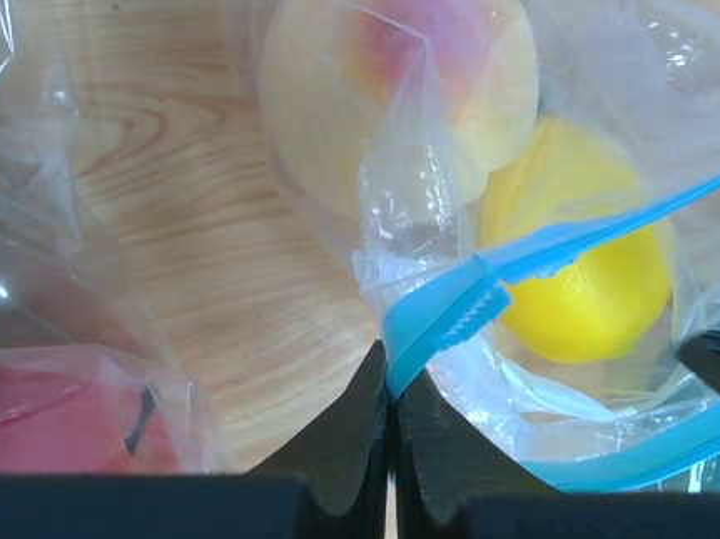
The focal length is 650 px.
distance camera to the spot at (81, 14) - 0.194 meters
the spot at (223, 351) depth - 0.229 meters
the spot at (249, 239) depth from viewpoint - 0.224 meters
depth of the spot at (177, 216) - 0.215 meters
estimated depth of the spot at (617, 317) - 0.189 meters
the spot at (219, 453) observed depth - 0.236 meters
